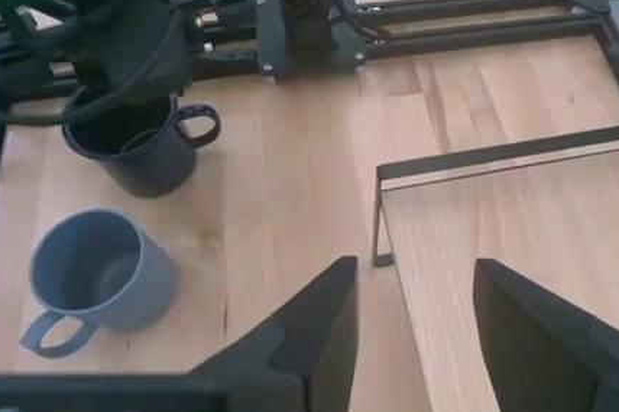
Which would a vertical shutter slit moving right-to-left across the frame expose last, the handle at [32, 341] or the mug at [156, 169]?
the handle
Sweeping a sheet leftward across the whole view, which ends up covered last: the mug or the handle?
the handle
